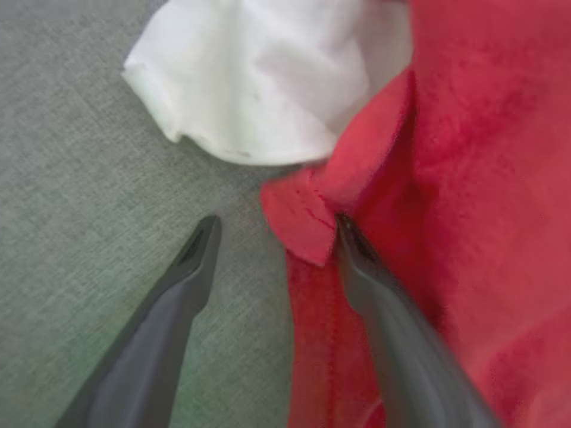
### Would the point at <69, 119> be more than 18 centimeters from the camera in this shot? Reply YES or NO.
NO.

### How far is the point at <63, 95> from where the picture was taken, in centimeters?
It's about 7.4 centimeters away.

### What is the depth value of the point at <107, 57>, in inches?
About 3.0 inches from the camera.

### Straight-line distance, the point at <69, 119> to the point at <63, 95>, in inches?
Straight line: 0.3 inches.

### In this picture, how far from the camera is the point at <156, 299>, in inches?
It's 2.8 inches away.

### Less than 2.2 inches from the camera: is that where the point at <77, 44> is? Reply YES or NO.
NO.

